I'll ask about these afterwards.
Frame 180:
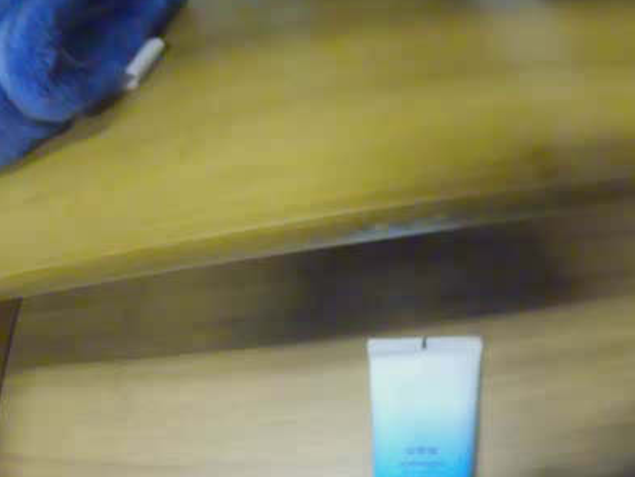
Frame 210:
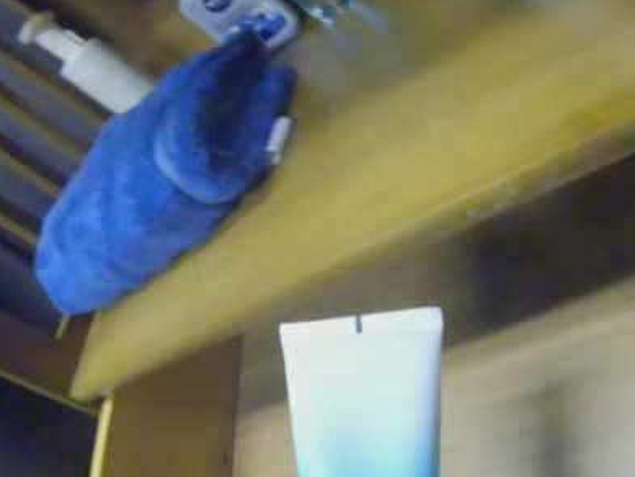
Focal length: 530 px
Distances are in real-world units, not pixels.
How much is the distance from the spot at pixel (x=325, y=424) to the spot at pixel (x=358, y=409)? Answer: 0.8 cm
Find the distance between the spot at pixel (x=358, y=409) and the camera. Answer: 11.2 cm
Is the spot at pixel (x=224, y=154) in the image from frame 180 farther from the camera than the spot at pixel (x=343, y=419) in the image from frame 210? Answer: Yes
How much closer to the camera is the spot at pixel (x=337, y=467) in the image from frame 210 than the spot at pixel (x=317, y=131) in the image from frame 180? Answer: 5.0 cm
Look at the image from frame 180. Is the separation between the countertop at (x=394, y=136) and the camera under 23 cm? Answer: Yes
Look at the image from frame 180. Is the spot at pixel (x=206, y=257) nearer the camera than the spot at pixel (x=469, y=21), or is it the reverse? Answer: The spot at pixel (x=206, y=257)
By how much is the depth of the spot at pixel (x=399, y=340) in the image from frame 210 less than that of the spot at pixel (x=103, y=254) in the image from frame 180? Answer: 3.4 cm
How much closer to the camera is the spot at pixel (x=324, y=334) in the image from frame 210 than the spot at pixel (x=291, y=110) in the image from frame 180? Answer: 5.4 cm
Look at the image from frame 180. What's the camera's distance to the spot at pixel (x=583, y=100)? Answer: 14.9 cm
